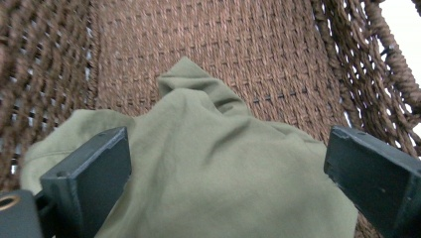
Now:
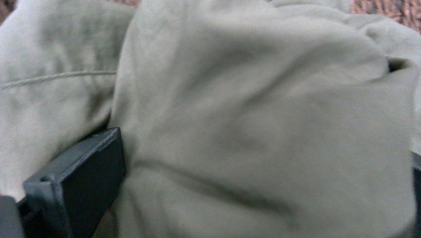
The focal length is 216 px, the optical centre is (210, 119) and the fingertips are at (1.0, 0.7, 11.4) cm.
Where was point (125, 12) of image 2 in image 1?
[127, 119]
